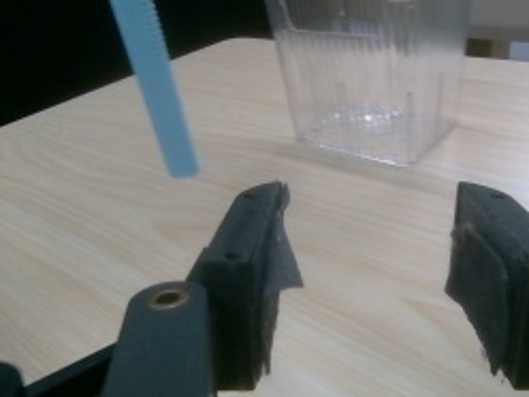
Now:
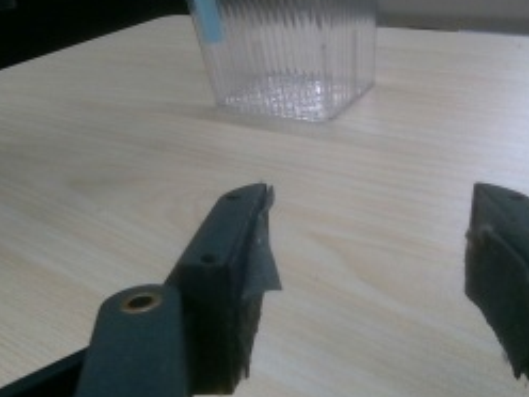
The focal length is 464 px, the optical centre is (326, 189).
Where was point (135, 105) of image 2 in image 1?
[211, 139]
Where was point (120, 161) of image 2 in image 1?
[203, 202]
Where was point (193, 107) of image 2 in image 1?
[268, 144]
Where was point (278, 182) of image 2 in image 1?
[364, 234]
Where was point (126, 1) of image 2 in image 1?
[189, 18]
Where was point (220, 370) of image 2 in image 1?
on the gripper
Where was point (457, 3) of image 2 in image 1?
[515, 15]
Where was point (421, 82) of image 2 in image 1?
[502, 121]
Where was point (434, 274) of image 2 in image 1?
out of view
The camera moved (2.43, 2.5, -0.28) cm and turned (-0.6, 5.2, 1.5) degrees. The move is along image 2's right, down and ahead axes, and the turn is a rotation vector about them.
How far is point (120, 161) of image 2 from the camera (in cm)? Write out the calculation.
In image 1: (203, 202)
Lens distortion: small
Without the rotation = (203, 202) rotated by (0.6, -5.2, -1.5) degrees = (157, 201)
Parallax in y = 201 - 161 = 40 px
Pixels from centre = 201 - 189 = 12 px
Depth = (focal length * move down - pixels from centre * move ahead) / parallax = (464 * 2.5 - 12 * (-0.28)) / 40 = (1160 - (-3.36)) / 40 = 1163.36 / 40 = 29.1 cm
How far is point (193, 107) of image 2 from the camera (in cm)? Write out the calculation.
In image 1: (268, 144)
Lens distortion: small
Without the rotation = (268, 144) rotated by (0.6, -5.2, -1.5) degrees = (223, 140)
Parallax in y = 140 - 107 = 33 px
Pixels from centre = 140 - 189 = -49 px
Depth = (focal length * move down - pixels from centre * move ahead) / parallax = (464 * 2.5 - (-49) * (-0.28)) / 33 = (1160 - 13.72) / 33 = 1146.28 / 33 = 34.7 cm
